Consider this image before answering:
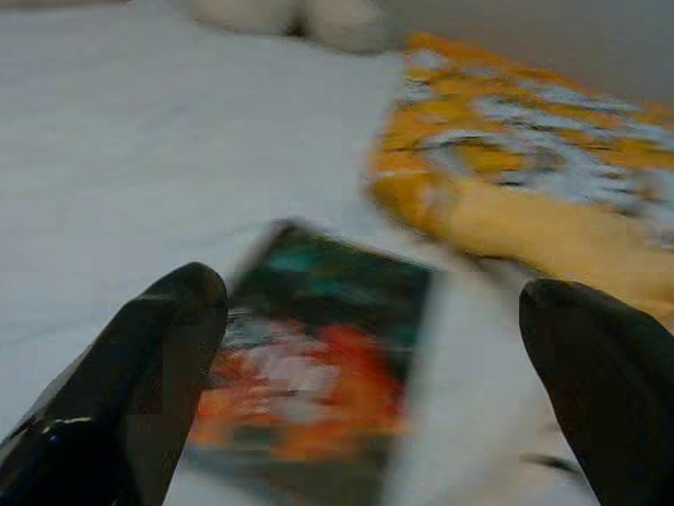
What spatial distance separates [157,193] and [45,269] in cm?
12.5

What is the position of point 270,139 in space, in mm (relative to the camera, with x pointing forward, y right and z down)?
(551, -82, -138)

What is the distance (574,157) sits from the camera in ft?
2.044

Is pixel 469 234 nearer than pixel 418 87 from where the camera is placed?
Yes

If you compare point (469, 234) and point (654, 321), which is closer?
point (654, 321)

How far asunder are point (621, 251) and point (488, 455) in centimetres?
18.6

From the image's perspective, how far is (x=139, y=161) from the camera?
0.457 metres

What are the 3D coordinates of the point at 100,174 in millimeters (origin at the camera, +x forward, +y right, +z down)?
(423, -222, -74)

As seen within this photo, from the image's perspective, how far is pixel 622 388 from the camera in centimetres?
6.7

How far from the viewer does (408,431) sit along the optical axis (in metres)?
0.243

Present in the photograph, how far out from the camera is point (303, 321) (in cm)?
29.1

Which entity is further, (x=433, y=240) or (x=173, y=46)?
(x=173, y=46)

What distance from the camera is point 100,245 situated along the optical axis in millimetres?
341

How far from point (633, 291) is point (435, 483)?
18.3cm

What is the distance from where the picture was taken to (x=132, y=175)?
432 millimetres

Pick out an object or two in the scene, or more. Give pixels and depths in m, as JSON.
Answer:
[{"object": "book", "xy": [319, 371], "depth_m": 0.261}]

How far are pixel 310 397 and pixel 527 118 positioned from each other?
27.43 inches

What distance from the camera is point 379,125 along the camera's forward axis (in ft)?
2.162
